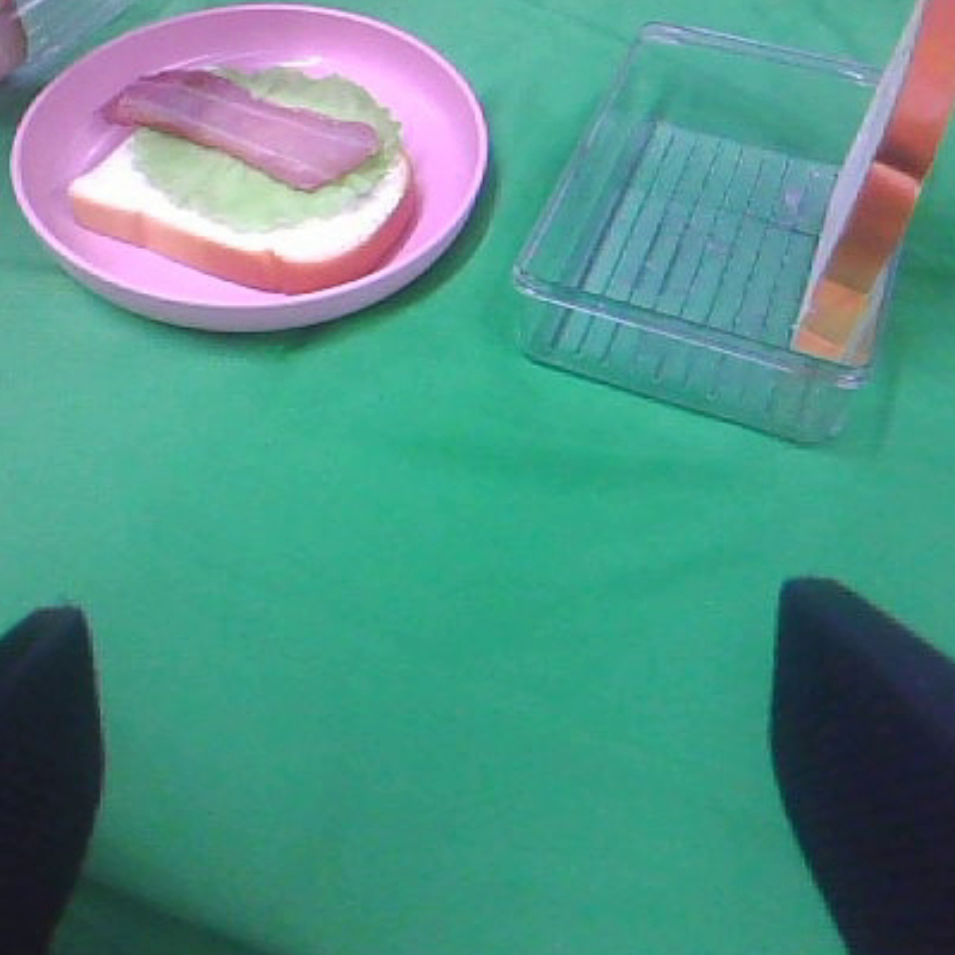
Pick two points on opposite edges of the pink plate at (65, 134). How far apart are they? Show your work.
True size ≈ 20.1 cm
Edge pixels: (13, 168), (483, 168)
Size in the image = 483 - 13 = 470 px
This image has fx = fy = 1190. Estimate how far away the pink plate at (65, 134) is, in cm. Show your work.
Depth = focal length * true size / size in the image = 1190 * 20.1 / 470 = 50.9 cm
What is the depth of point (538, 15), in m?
0.640
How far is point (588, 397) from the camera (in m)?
0.463
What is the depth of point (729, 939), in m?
0.335
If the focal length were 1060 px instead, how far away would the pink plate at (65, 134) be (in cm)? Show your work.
Depth = focal length * true size / size in the image = 1060 * 20.1 / 470 = 45.3 cm
